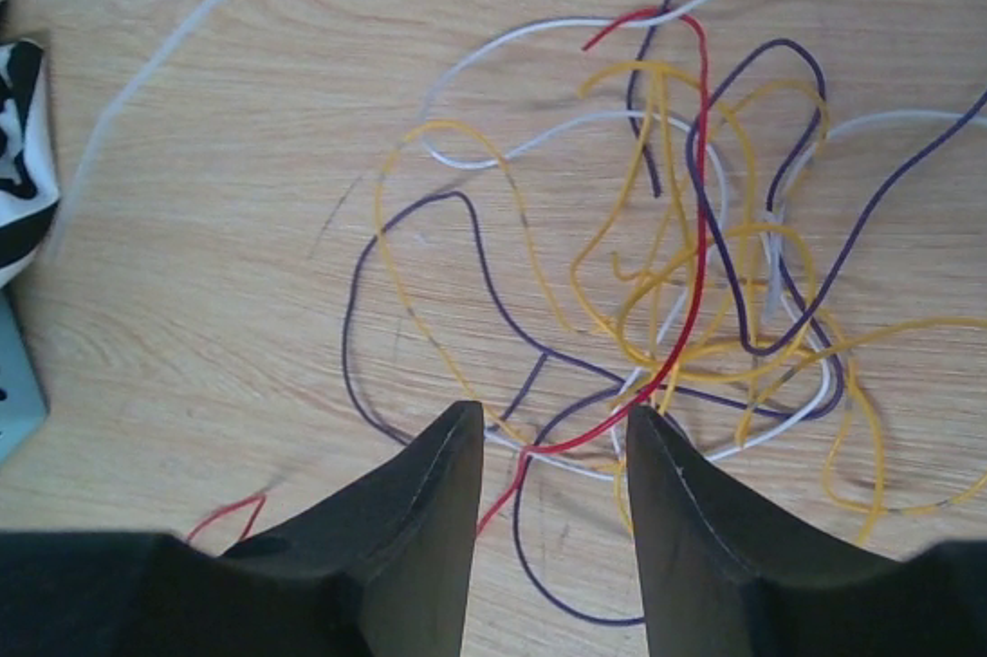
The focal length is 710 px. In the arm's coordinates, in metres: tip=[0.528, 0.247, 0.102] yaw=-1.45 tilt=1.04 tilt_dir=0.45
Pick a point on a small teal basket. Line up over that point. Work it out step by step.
Small teal basket: pixel (18, 403)
Where the gripper would land: (687, 410)
Offset right in the image: about -0.352 m
Offset up in the image: about 0.001 m
Image right, in the arm's axes = (cos(yaw), sin(yaw)) = (cos(-1.45), sin(-1.45)) = (0.121, -0.993)
Image up, in the arm's axes = (-sin(yaw), cos(yaw)) = (0.993, 0.121)
Move = offset right * image right + offset up * image up = -0.352 * (0.121, -0.993) + 0.001 * (0.993, 0.121) = (-0.042, 0.350) m
Goal = tip + move = (0.528, 0.247) + (-0.042, 0.350) = (0.486, 0.597) m
Distance to move = sqrt((-0.042)^2 + 0.350^2) = 0.353 m
Lined up to begin with (within 0.02 m)? 0.353 >= 0.02, so no
